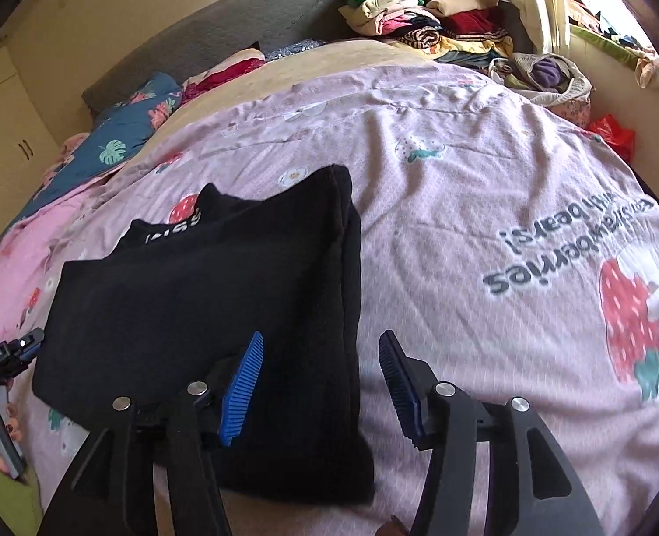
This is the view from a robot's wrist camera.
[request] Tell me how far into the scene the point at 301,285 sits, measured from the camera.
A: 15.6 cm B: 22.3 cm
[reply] A: 15.6 cm
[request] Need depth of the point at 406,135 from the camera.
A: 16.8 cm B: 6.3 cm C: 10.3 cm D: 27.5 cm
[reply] D: 27.5 cm
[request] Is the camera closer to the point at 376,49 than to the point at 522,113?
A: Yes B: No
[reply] B: No
